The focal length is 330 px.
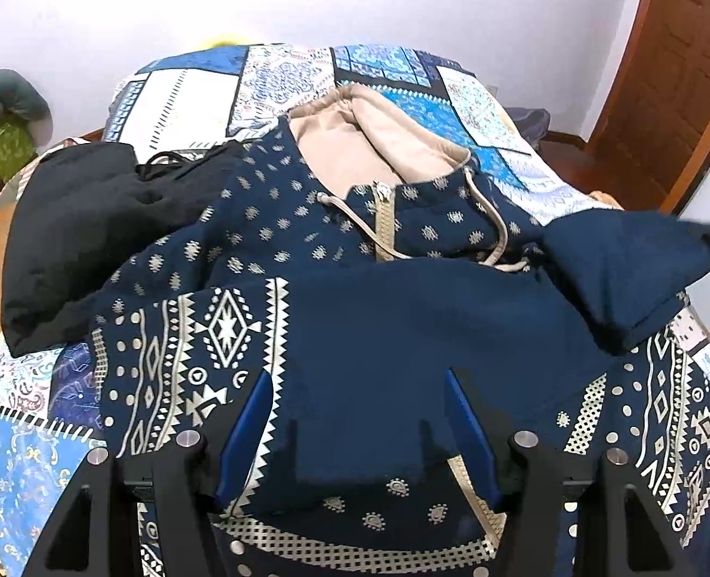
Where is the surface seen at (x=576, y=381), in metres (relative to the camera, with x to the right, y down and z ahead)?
(0.154, 0.065, 0.186)

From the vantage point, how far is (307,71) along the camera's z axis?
47.3cm

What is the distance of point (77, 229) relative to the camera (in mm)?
168

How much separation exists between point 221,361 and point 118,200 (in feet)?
0.424

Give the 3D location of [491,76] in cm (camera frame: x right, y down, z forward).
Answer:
(67.6, -105.4, 130.1)

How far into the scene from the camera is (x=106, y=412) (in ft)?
0.569

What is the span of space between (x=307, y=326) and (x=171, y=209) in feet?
0.389

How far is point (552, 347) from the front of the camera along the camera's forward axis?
0.202 meters

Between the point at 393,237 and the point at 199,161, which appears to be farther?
the point at 199,161

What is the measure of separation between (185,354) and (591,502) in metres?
0.210

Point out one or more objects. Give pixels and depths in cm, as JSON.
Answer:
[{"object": "black garment", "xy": [81, 232], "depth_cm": 16.8}, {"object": "navy hoodie", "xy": [260, 244], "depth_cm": 23.0}, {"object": "patchwork quilt", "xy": [185, 98], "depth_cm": 40.0}, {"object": "beige-lined hood", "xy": [351, 136], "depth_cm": 32.7}]

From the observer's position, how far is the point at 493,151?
46.8cm

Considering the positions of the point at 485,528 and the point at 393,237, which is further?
the point at 393,237

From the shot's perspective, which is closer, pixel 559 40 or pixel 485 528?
pixel 485 528

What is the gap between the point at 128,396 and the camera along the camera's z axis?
178mm

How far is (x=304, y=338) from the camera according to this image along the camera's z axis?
0.640 feet

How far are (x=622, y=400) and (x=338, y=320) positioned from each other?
20.2cm

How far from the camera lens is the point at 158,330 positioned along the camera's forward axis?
189 mm
